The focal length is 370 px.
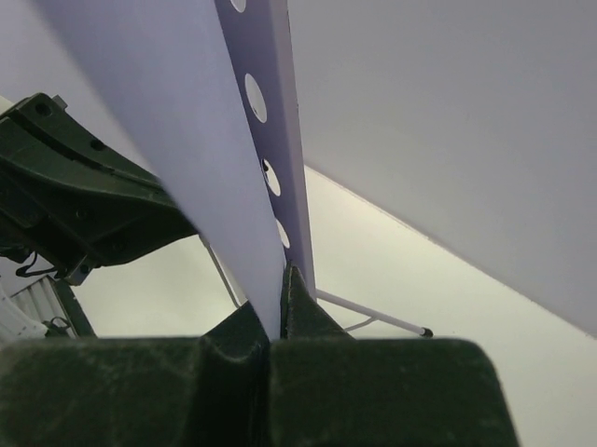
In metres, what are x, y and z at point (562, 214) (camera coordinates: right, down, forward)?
(0.431, -0.018, 0.598)

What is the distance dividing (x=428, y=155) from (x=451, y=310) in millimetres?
321

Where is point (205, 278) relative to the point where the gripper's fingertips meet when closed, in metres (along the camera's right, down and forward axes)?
(-0.224, 0.109, 0.735)

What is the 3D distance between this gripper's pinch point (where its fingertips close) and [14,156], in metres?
0.15

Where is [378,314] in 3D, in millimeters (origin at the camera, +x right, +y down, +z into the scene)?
(142, 164, 675)

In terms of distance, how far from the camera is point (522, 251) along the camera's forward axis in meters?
0.70

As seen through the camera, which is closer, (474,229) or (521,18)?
(521,18)

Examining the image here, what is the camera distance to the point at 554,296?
701 millimetres

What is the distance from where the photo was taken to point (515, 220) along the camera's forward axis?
0.67 metres

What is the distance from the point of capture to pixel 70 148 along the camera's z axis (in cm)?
19.9

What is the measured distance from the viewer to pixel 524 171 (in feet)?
1.99

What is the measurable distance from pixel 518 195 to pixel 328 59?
18.86 inches

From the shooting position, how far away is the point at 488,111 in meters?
0.59

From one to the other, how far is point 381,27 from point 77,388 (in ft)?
2.45

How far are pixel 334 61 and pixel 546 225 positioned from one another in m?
0.53

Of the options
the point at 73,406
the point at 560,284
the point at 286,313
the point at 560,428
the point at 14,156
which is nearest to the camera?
the point at 73,406

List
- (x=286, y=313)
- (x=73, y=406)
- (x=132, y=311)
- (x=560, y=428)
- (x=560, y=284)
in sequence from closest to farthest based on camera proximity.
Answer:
(x=73, y=406), (x=286, y=313), (x=560, y=428), (x=560, y=284), (x=132, y=311)

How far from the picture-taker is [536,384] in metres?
0.64

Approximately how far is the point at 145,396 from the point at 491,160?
0.71 metres

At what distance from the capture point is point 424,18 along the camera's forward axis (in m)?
0.58

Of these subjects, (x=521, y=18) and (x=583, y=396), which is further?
(x=583, y=396)

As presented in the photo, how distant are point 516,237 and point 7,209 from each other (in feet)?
2.48

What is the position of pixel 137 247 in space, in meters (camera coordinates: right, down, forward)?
(-0.102, 0.014, 0.227)

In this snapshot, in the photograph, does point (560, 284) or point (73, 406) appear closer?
point (73, 406)

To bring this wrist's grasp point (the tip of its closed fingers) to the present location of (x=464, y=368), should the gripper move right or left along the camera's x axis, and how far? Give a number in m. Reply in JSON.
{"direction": "right", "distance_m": 0.021}

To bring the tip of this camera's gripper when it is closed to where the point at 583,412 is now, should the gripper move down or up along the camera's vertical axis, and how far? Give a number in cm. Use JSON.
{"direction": "down", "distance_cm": 28.9}

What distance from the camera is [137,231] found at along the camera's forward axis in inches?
8.74
